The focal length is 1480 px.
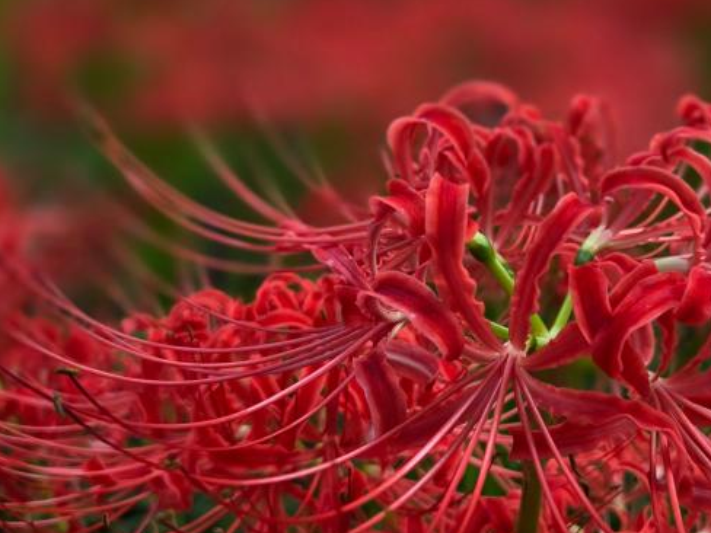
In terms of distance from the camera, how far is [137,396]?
1170 mm

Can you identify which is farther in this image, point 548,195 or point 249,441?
point 548,195

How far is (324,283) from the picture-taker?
114 cm

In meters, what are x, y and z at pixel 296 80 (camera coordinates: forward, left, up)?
(6.13, 0.24, 0.76)

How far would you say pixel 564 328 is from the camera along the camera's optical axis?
102cm

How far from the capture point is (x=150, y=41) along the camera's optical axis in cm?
720

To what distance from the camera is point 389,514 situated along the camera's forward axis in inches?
41.8

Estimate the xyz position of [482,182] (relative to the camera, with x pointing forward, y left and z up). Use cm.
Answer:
(109, -9, 6)

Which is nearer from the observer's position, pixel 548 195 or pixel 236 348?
pixel 236 348

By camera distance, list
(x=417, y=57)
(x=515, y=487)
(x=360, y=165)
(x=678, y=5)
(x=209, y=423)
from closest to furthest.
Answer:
(x=209, y=423) → (x=515, y=487) → (x=360, y=165) → (x=417, y=57) → (x=678, y=5)

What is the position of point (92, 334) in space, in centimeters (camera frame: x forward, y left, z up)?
(112, 19, -5)

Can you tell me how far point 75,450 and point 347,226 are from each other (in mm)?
281

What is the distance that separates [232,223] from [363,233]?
5.5 inches

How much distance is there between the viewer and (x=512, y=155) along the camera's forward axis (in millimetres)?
1206

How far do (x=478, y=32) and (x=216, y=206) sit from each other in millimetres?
2572

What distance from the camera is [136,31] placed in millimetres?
7527

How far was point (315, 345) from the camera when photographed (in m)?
1.06

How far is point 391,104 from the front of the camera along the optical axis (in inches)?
229

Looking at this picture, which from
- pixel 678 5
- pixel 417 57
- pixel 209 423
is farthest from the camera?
pixel 678 5

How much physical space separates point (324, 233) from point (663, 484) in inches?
14.0

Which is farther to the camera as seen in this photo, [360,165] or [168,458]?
[360,165]

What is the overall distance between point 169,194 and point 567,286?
0.44 metres

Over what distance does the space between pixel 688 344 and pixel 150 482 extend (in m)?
0.55
